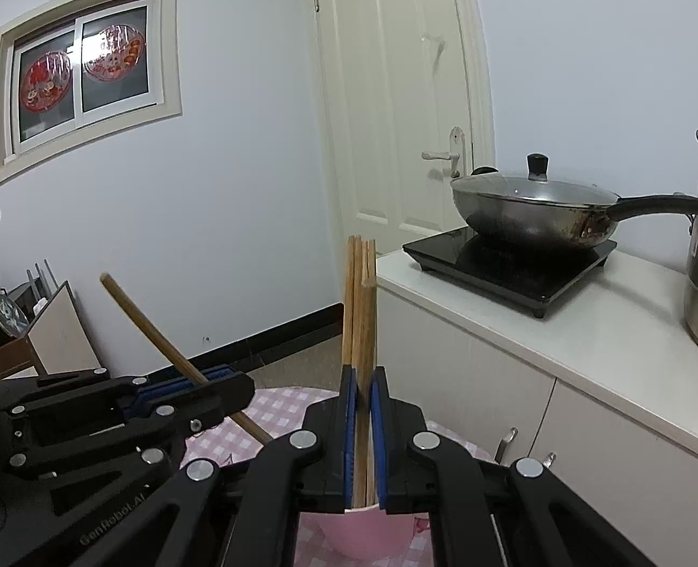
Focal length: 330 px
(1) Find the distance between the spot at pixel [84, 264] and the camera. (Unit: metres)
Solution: 1.160 m.
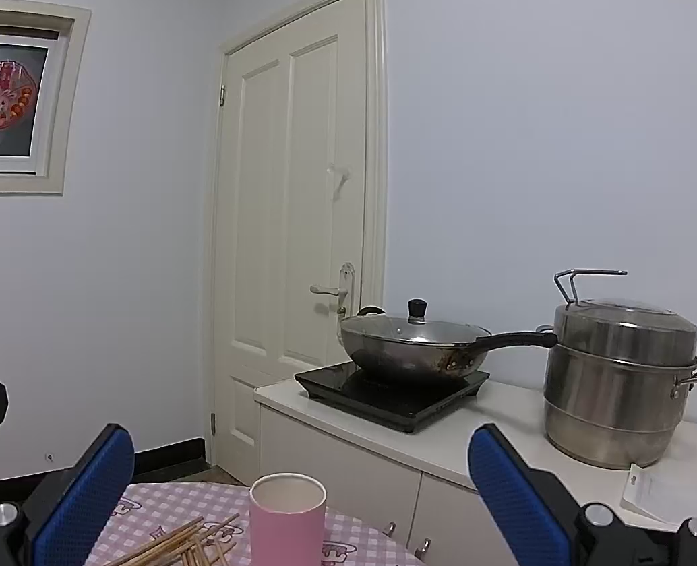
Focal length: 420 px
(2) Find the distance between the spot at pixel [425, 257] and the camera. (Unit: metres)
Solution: 1.123 m.
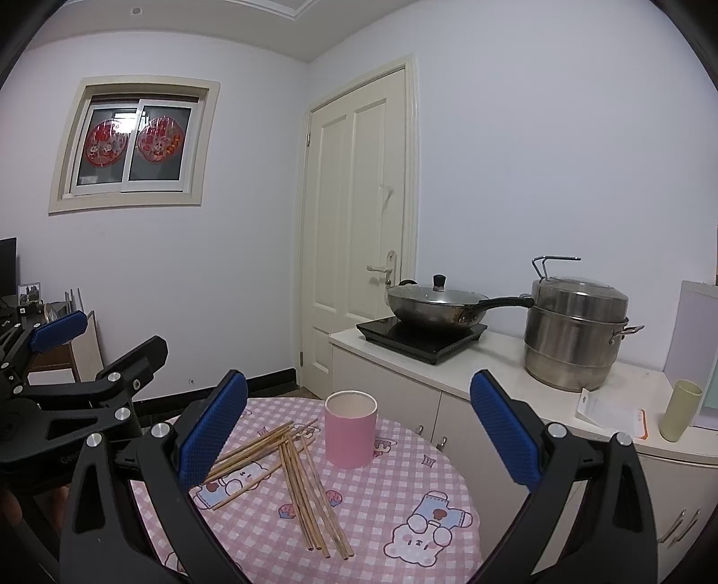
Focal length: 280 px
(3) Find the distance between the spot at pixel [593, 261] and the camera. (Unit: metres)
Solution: 0.642 m.
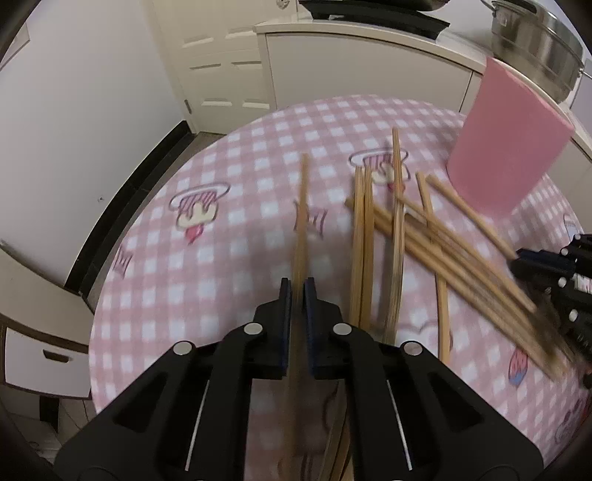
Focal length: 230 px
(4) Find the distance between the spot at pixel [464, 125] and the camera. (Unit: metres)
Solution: 0.128 m.
